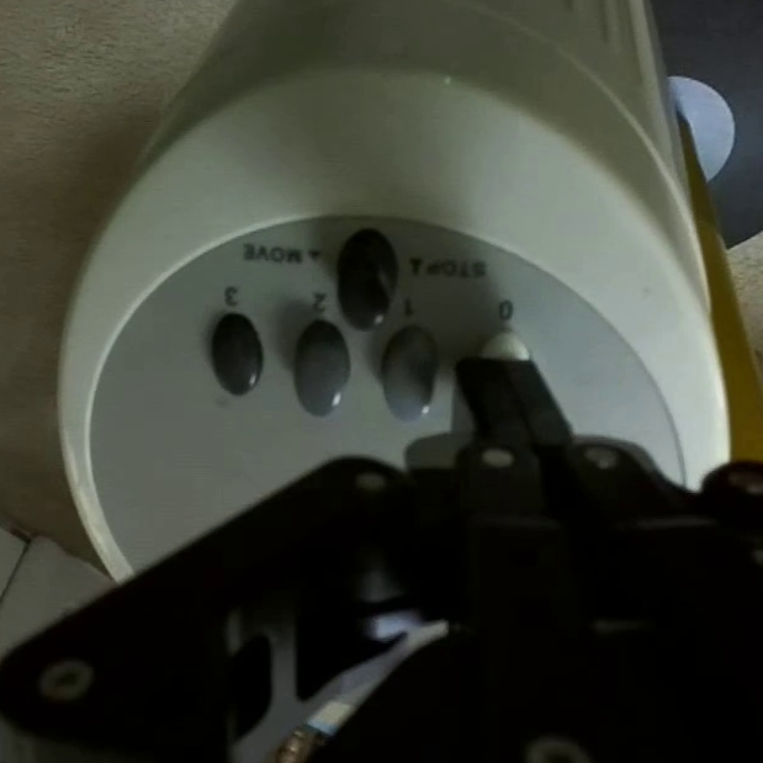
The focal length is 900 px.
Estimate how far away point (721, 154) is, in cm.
84.4
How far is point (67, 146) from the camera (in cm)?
103.5
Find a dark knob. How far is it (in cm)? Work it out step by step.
Pixel: (367, 280)
Opposite edges: (367, 228), (367, 329)
Span in pixels = 329 - 228 = 101 px
True span: about 1.8 cm
Depth = focal length * true span / span in pixels = 900 * 1.8 / 101 = 16.0 cm
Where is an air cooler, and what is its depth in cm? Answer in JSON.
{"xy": [383, 144], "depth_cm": 15.8}
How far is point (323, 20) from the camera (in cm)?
17.6
